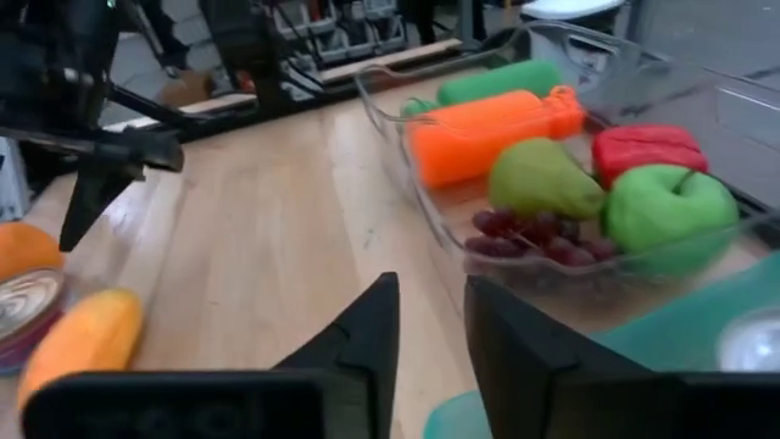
The Euclidean distance from the gripper fingertips to the green apple at (x=667, y=210) is 8.5 in.
For the fingertips to be even with the pear at (x=542, y=179), the arm must advance 7.4 in.
With respect to the gripper tips, the lateral displacement of the pear at (x=542, y=179) is 4.0 in to the right.
